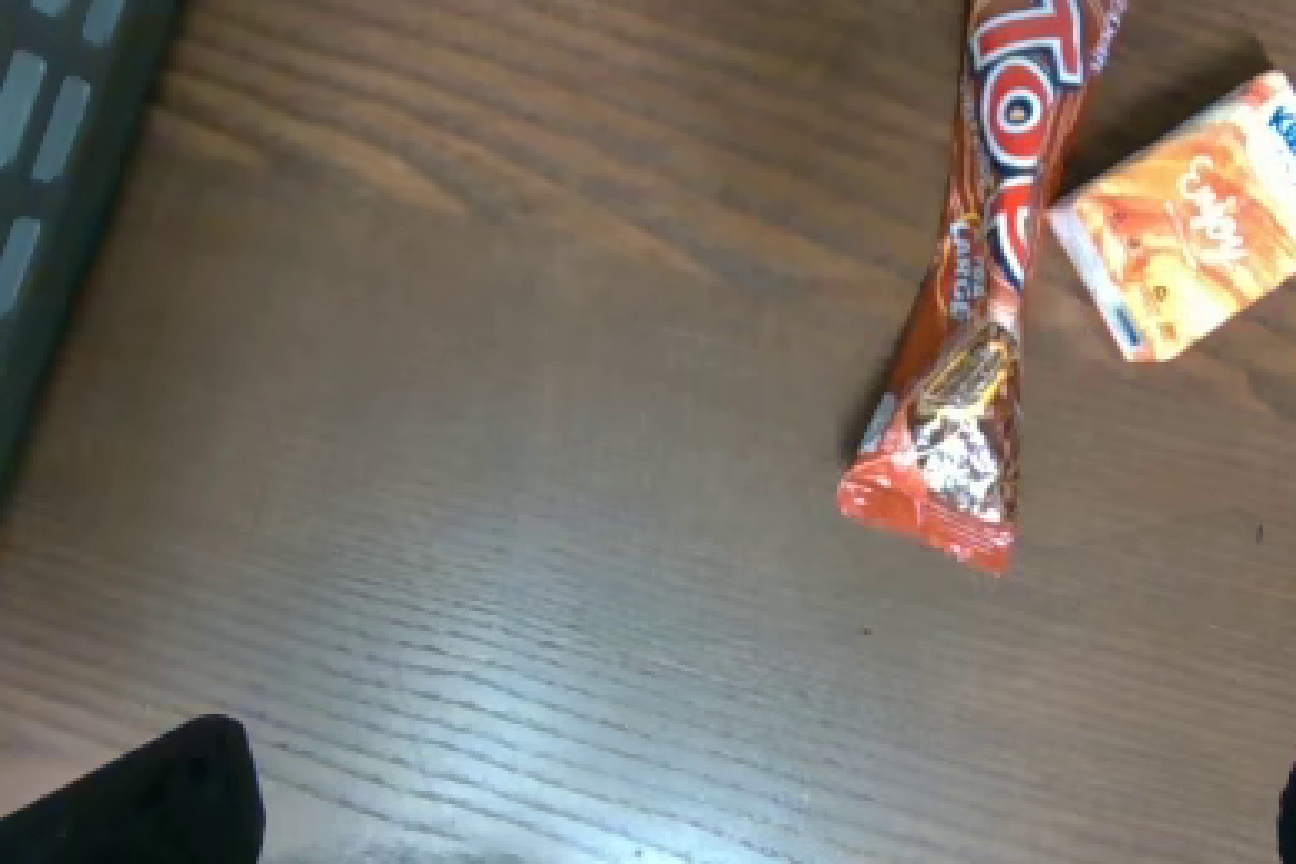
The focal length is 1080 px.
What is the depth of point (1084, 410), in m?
0.33
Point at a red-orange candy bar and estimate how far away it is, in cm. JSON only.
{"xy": [932, 476], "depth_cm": 30.3}
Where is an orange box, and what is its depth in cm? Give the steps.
Location: (1191, 230)
Edge pixels: (1159, 142), (1256, 297)
Size in the image = sqrt((1256 - 1159)^2 + (297 - 142)^2) = 183 px
Actual size: about 5.1 cm
Depth = focal length * actual size / size in the image = 1080 * 5.1 / 183 = 30.1 cm
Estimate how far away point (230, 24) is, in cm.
31.7
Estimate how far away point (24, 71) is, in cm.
24.0
